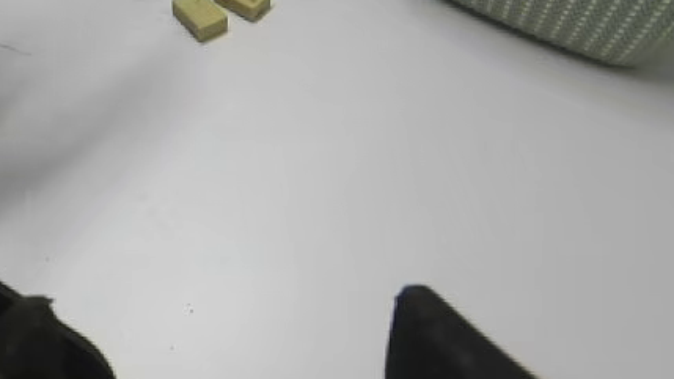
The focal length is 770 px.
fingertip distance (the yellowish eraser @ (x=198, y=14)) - 37.6 centimetres
